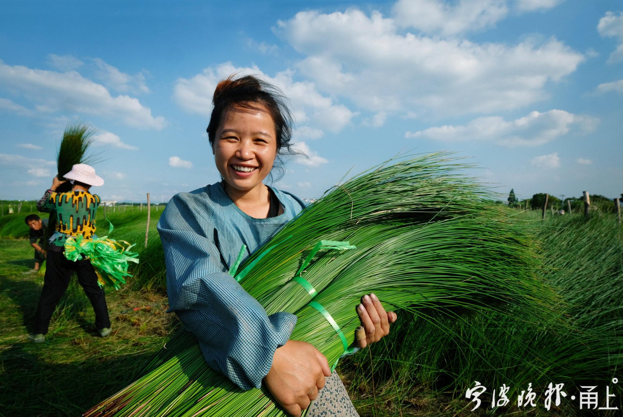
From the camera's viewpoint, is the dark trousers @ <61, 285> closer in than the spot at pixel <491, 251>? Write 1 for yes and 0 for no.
0
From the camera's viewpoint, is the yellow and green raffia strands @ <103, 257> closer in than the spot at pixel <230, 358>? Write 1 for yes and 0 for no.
0
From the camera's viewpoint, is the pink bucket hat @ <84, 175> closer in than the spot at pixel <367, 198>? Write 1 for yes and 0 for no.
0
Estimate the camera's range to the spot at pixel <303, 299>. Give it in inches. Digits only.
60.3
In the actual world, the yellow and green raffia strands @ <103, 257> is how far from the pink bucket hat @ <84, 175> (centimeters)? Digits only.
81.3
